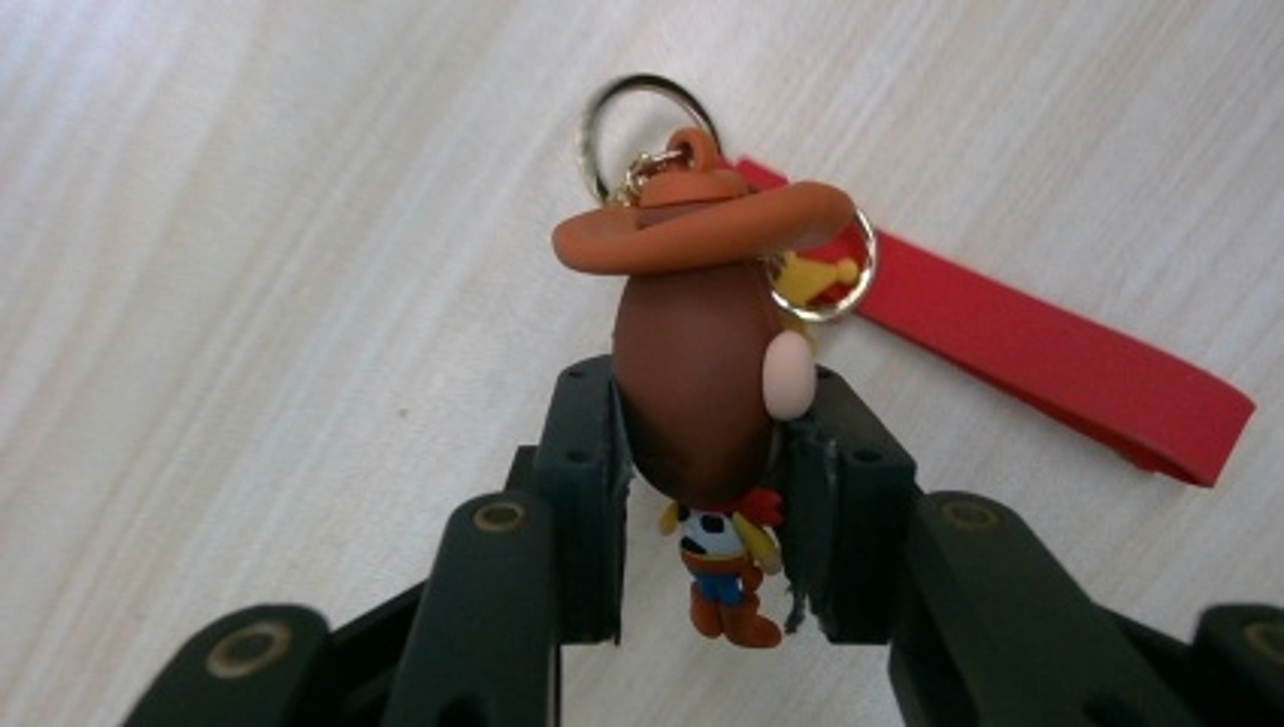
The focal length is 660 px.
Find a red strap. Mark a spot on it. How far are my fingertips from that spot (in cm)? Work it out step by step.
Where the fingertips would meet: pixel (698, 407), depth: about 11.4 cm
Red strap: pixel (1046, 355), depth: about 12.0 cm
Forward = object depth - fingertip depth = 12.0 - 11.4 = 0.6 cm
Right of the fingertips: about 6.5 cm
Down from the fingertips: about -0.9 cm
Straight-line distance = sqrt(forward^2 + right^2 + down^2) = sqrt(0.6^2 + 6.5^2 + (-0.9)^2) = 6.6 cm
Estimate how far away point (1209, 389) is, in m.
0.12
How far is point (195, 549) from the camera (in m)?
0.14
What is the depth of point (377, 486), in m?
0.14
